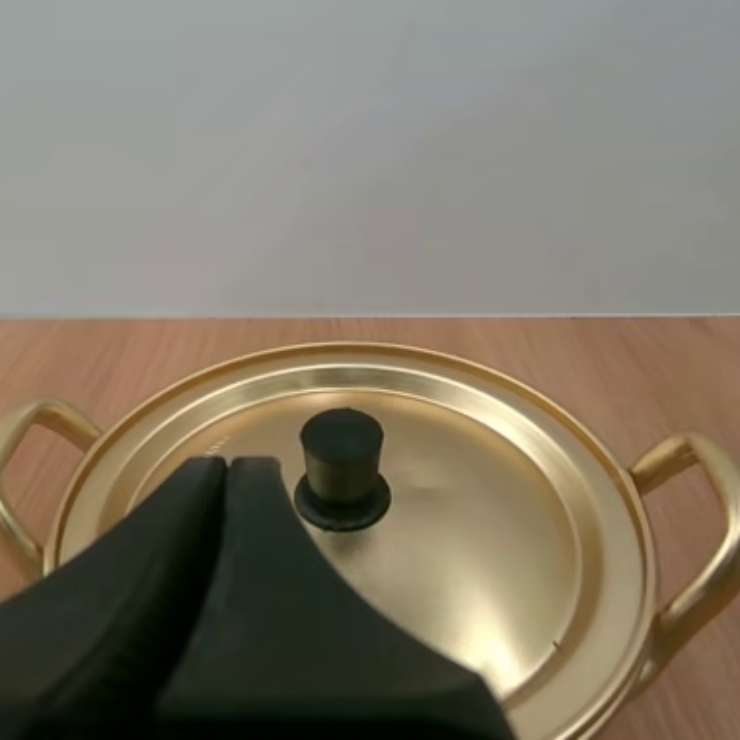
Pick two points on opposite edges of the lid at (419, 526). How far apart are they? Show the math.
Actual span ≈ 16.2 cm
Edges: (134, 411), (648, 620)
Span in pixels = √((648 - 134)² + (620 - 411)²) = 555 px
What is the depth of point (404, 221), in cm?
41.3
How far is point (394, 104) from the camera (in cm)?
37.9
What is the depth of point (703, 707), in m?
0.229
